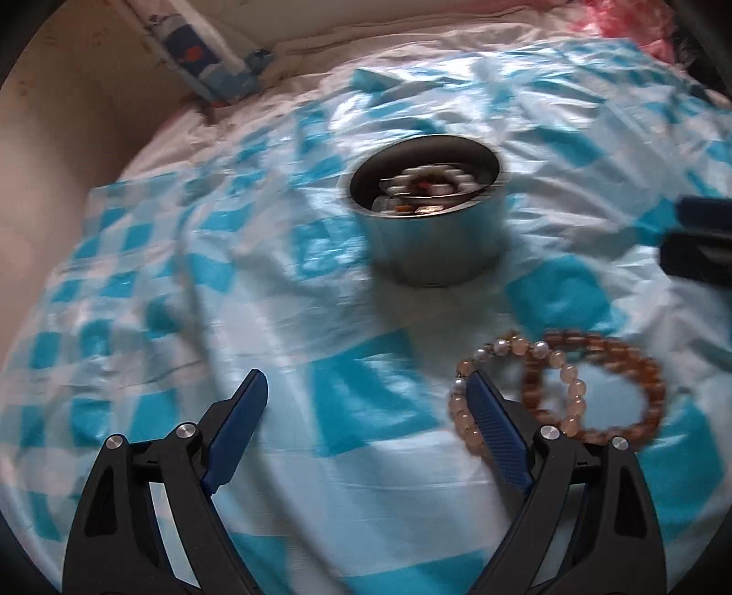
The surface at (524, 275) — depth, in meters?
0.136 m.
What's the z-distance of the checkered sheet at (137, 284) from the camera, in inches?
11.5 in.
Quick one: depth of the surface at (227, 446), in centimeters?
7.4 cm.
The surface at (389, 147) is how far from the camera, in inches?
7.0 in.
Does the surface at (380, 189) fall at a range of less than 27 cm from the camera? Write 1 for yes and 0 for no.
1
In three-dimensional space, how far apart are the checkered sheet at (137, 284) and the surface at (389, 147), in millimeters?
354 mm.
